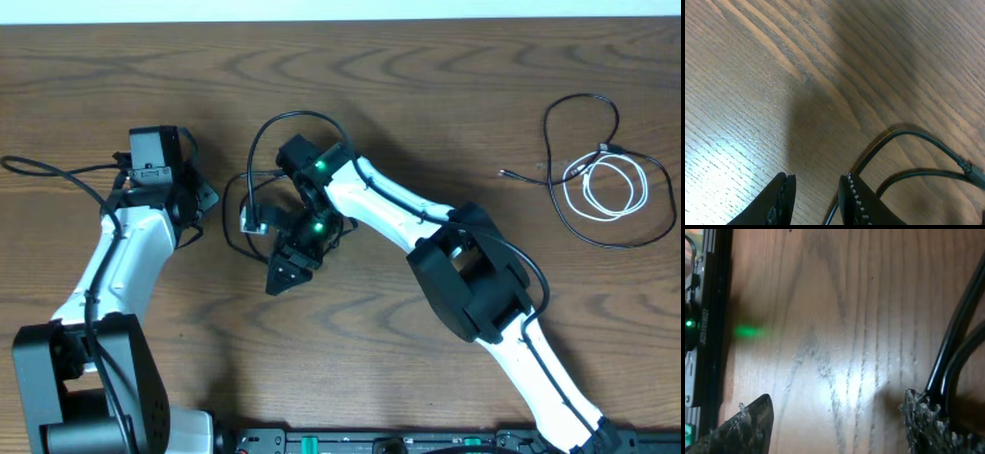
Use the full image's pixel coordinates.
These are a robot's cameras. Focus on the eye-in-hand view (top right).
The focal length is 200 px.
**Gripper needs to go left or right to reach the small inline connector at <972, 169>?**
I'm going with right.

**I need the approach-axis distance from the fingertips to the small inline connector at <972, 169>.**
The small inline connector at <972, 169>: 7.5 cm.

